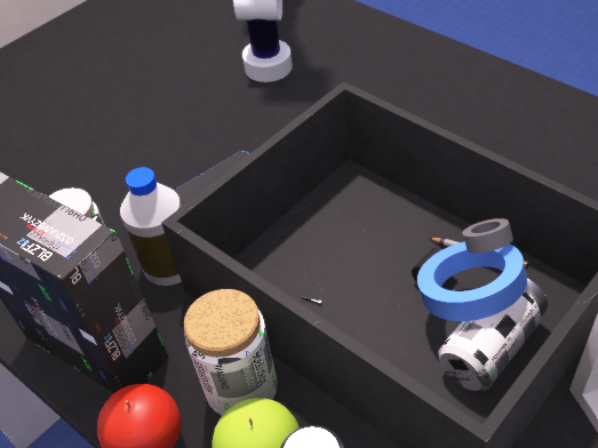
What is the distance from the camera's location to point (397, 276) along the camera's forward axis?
0.856 m

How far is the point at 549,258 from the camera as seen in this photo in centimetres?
83.7

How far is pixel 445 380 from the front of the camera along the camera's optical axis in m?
0.758

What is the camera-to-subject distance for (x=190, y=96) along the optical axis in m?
1.125

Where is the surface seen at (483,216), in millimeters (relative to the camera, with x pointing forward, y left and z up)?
(874, -222, 9)

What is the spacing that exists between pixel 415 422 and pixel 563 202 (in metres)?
0.291

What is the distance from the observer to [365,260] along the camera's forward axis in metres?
0.877

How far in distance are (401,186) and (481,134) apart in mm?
156

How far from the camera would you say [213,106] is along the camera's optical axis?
3.622ft

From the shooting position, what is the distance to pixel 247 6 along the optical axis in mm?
1046

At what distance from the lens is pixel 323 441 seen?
1.921ft

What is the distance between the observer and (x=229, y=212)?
84.8 centimetres

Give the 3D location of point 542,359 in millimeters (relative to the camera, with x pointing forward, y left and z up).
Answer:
(631, -214, -119)

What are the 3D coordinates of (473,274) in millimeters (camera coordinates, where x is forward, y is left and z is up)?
(846, -204, -59)
